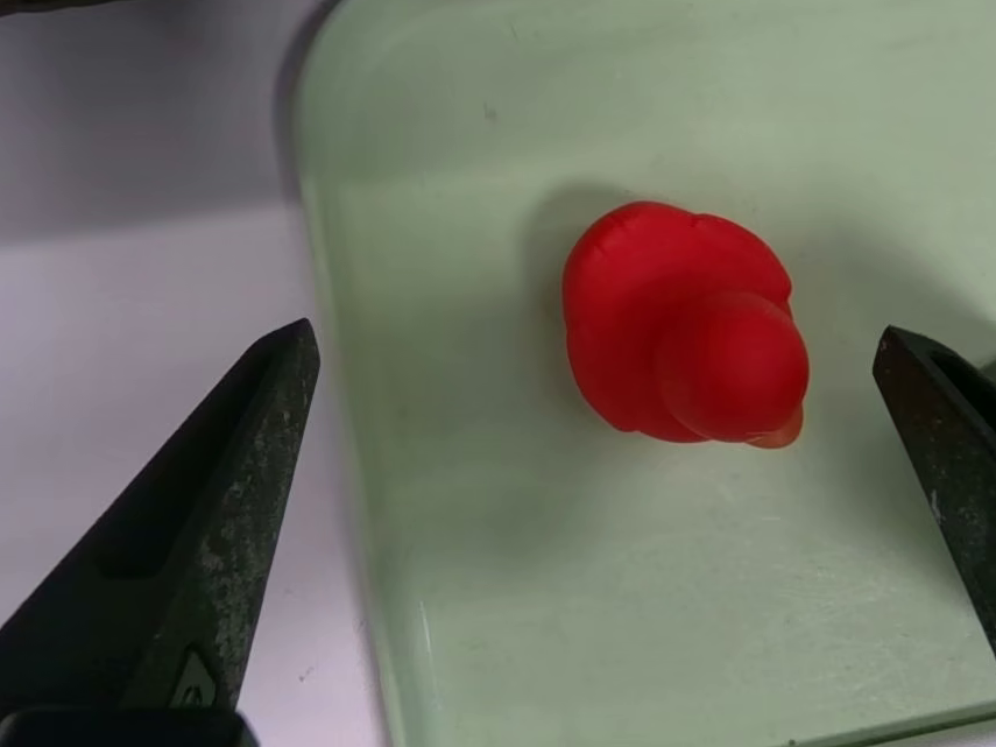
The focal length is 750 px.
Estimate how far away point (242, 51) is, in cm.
16.2
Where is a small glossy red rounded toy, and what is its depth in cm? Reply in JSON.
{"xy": [683, 323], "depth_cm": 13.4}
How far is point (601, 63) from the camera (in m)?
0.16
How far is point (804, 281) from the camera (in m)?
0.17
